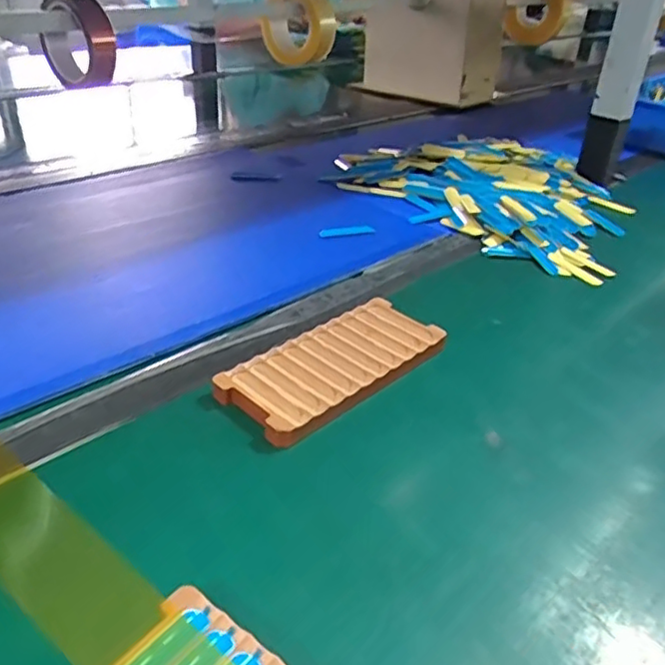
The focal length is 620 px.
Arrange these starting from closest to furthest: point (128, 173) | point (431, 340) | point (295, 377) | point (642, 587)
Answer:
point (642, 587), point (295, 377), point (431, 340), point (128, 173)

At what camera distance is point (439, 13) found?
1.187 m

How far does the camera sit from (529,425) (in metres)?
0.431

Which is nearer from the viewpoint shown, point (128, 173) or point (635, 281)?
point (635, 281)

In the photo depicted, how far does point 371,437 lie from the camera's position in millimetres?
400

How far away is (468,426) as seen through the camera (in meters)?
0.430

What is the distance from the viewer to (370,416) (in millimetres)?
414

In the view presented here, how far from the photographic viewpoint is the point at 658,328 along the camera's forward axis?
562 mm

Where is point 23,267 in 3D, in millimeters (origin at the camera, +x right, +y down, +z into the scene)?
(-361, -76, 726)

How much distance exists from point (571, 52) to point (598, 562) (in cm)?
264.8

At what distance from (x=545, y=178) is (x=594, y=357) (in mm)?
374

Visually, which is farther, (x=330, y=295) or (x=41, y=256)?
(x=41, y=256)

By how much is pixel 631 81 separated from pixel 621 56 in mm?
42

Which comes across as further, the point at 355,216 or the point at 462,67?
the point at 462,67

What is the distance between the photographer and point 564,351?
20.51 inches

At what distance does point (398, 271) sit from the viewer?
0.619 meters

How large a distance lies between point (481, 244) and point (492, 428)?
0.969ft

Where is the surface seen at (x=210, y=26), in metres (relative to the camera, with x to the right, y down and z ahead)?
(-0.269, -0.673, 1.365)

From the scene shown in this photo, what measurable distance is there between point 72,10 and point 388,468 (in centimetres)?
62.9

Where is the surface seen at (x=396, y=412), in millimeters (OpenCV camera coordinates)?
(44, 54, 420)

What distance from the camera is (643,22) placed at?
0.710 meters

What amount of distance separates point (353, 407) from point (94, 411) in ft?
0.562

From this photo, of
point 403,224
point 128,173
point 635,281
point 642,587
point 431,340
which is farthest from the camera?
point 128,173
